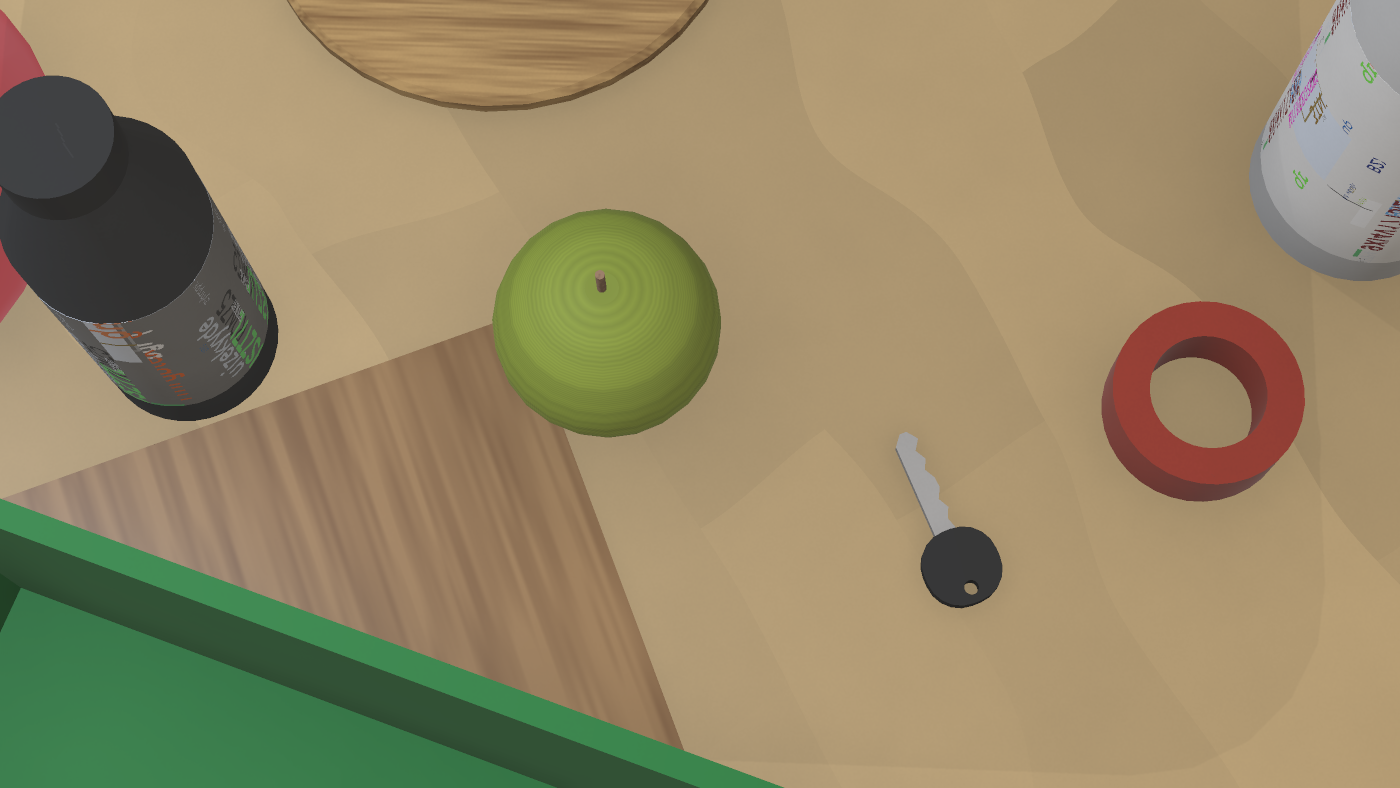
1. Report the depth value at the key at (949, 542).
24.2 inches.
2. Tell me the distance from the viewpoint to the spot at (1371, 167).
22.5 inches.
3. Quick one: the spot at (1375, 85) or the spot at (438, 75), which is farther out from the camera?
The spot at (438, 75).
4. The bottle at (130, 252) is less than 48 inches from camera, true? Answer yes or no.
Yes.
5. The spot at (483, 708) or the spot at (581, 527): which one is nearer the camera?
The spot at (483, 708).
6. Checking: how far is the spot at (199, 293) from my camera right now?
22.0 inches.
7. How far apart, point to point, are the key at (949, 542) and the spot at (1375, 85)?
6.5 inches.
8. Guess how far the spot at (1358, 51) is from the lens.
21.4 inches.
